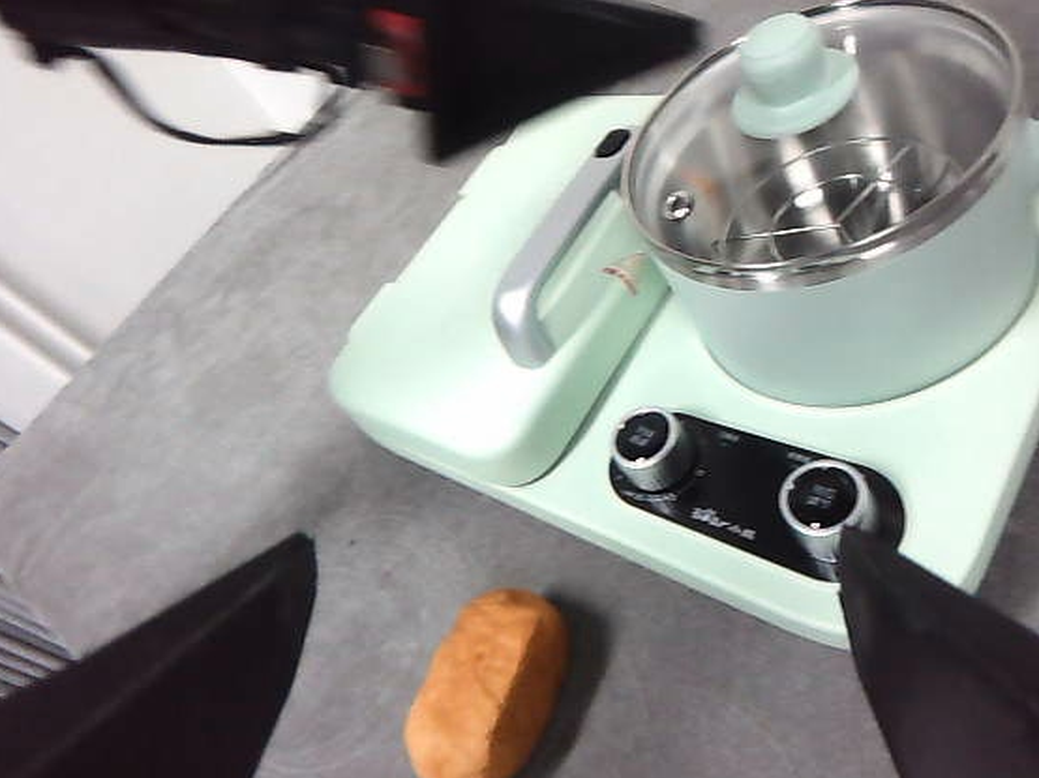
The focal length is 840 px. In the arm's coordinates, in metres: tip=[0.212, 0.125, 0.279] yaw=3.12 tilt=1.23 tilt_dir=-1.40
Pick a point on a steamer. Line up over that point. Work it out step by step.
Steamer: at (861, 267)
Going straight down, the gripper lands: below the picture
Error right in the picture ≈ 0.053 m
Error up in the picture ≈ 0.169 m
Picture right, in the arm's axes = (cos(yaw), sin(yaw)) = (cos(3.12), sin(3.12)) = (-1.000, 0.022)
Picture up, in the arm's axes = (-sin(yaw), cos(yaw)) = (-0.022, -1.000)
Move = error right * picture right + error up * picture up = 0.053 * (-1.000, 0.022) + 0.169 * (-0.022, -1.000) = (-0.057, -0.168) m
New position = tip + move = (0.212, 0.125) + (-0.057, -0.168) = (0.155, -0.043) m
Distance to move = sqrt((-0.057)^2 + (-0.168)^2) = 0.177 m
Lined up to begin with (within 0.02 m)? 0.177 >= 0.02, so no
